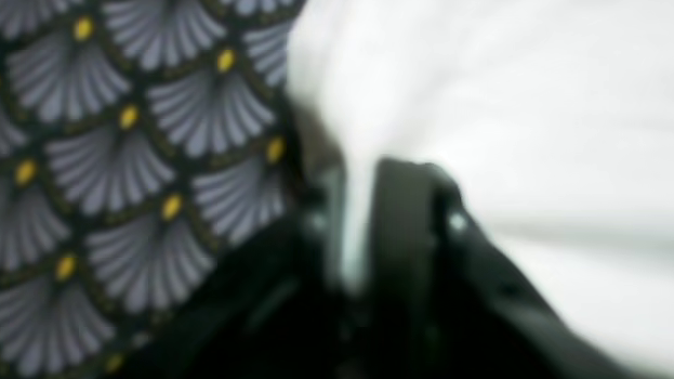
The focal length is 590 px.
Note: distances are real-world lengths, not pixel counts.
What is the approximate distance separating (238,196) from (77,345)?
49 mm

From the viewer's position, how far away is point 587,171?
4.93 inches

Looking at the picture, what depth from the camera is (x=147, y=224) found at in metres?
0.140

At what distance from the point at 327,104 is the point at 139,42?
0.058 metres

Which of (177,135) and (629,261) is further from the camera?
(177,135)

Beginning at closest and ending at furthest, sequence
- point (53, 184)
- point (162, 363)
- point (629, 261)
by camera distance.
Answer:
point (162, 363) < point (629, 261) < point (53, 184)

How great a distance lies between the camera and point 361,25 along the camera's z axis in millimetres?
138

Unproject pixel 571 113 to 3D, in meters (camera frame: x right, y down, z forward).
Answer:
(0.053, -0.017, 0.132)

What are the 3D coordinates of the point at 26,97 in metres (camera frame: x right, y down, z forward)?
(-0.078, -0.023, 0.155)

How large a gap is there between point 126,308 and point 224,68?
6.2cm

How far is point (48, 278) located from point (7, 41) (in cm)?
6.5

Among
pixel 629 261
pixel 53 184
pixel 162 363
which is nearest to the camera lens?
pixel 162 363

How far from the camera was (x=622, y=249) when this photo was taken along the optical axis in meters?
0.120

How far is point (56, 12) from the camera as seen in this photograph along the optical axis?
0.529ft

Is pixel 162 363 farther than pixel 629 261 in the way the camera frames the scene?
No

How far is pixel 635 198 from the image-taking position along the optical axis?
0.399ft

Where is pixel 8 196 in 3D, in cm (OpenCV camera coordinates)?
(-7.9, 0.2, 14.7)

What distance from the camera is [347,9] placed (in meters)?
0.140

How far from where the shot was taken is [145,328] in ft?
0.436

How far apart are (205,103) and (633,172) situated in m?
0.101

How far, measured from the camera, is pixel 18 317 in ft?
0.450

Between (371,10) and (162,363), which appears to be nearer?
(162,363)

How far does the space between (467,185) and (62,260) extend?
95 mm
